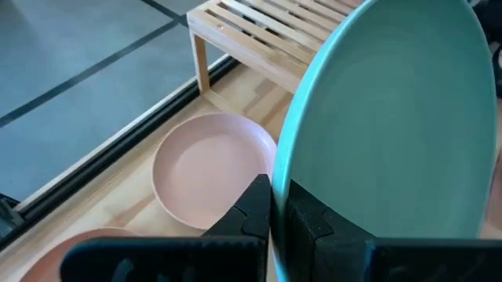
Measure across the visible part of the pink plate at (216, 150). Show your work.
Physical size: about 19.2 cm
Edge pixels: (161, 203), (255, 123)
Size in pixels = sqrt((255 - 161)^2 + (203 - 123)^2) = 123 px
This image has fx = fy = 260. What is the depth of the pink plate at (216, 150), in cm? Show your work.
Distance from the camera = focal length * physical size / size in pixels = 260 * 19.2 / 123 = 40.6 cm
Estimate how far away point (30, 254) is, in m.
0.33
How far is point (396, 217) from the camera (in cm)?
15.9
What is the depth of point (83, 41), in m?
1.85
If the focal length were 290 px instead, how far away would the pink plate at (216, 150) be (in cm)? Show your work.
Distance from the camera = focal length * physical size / size in pixels = 290 * 19.2 / 123 = 45.3 cm
